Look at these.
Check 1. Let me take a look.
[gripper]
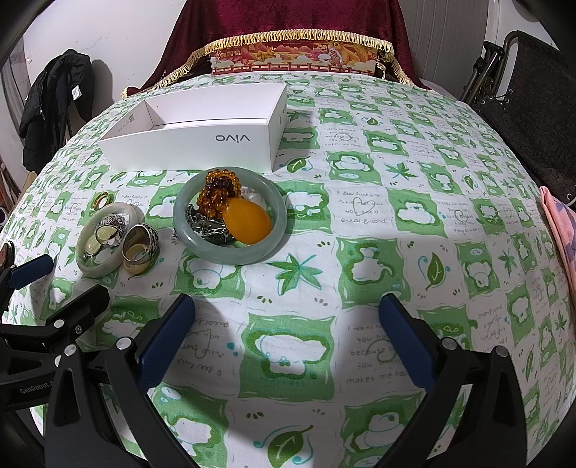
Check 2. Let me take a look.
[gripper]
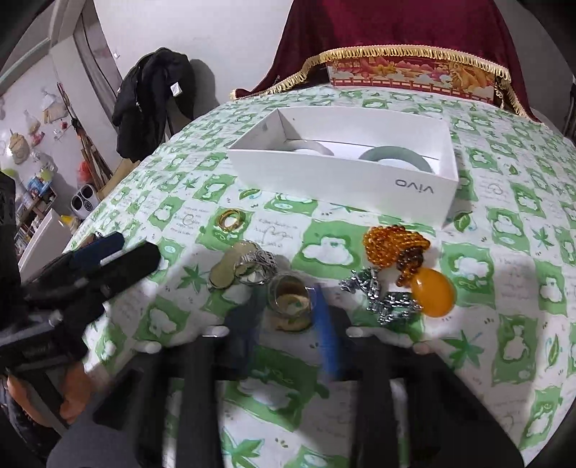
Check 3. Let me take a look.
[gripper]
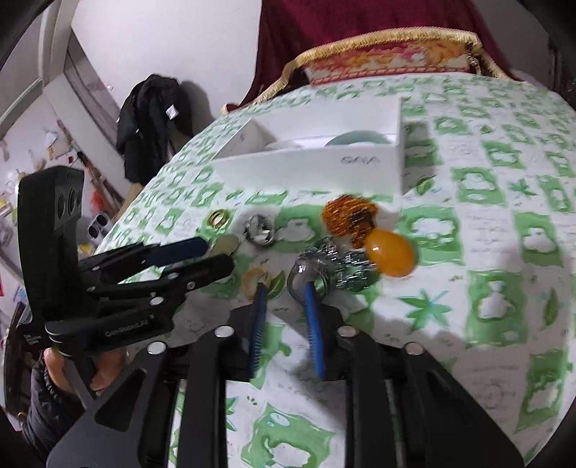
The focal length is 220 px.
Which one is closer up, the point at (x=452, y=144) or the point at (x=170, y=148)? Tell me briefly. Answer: I'd say the point at (x=452, y=144).
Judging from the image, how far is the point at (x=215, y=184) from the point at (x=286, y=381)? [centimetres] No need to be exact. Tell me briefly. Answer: Around 24 cm, point to point.
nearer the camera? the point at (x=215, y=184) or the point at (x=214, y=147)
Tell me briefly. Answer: The point at (x=215, y=184) is nearer the lens.
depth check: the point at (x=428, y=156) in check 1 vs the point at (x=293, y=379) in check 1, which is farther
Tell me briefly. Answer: The point at (x=428, y=156) in check 1 is the farther one.
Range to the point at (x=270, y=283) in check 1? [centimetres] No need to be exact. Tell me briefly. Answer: Depth: 12 cm.
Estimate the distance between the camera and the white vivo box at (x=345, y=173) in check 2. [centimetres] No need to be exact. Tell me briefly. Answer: Roughly 14 cm from the viewpoint.
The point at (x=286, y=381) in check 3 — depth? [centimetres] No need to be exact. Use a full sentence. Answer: The camera is 10 cm from the point at (x=286, y=381) in check 3.
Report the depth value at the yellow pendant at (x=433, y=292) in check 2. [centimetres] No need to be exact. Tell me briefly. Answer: 10 cm, roughly.
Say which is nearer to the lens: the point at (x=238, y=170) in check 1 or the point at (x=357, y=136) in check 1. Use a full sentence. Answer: The point at (x=238, y=170) in check 1 is closer to the camera.
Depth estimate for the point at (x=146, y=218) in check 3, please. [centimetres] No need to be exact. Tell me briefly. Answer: Close to 32 cm.
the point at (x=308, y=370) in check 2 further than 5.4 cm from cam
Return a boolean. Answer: True
